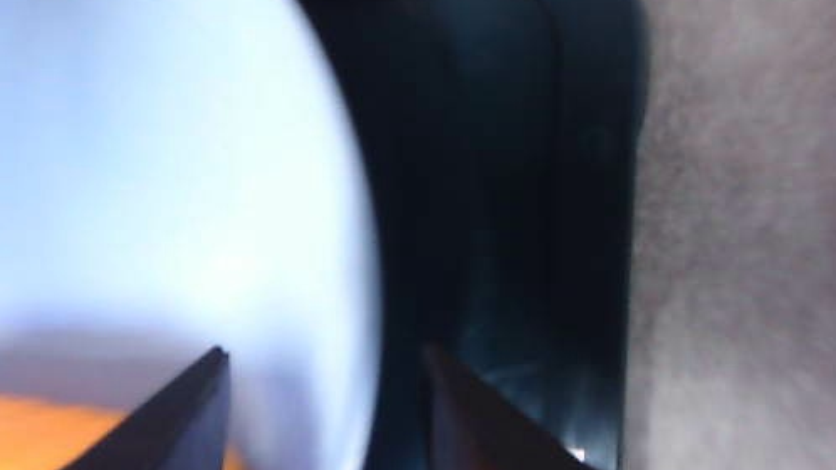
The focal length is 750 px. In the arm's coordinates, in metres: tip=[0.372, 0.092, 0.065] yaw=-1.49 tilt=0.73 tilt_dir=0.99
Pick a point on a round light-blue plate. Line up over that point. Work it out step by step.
Round light-blue plate: at (26, 89)
Where the gripper would land: (382, 354)
Offset right in the image ≈ -0.116 m
Offset up in the image ≈ 0.060 m
Image right, in the arm's axes = (cos(yaw), sin(yaw)) = (cos(-1.49), sin(-1.49)) = (0.081, -0.997)
Image up, in the arm's axes = (-sin(yaw), cos(yaw)) = (0.997, 0.081)
Move = offset right · image right + offset up · image up = -0.116 · (0.081, -0.997) + 0.060 · (0.997, 0.081) = (0.050, 0.121) m
New position = tip + move = (0.372, 0.092) + (0.050, 0.121) = (0.422, 0.213) m
Length of the move = √(0.050² + 0.121²) = 0.131 m
Lined up before moving (within 0.02 m)? 0.131 ≥ 0.02, so no
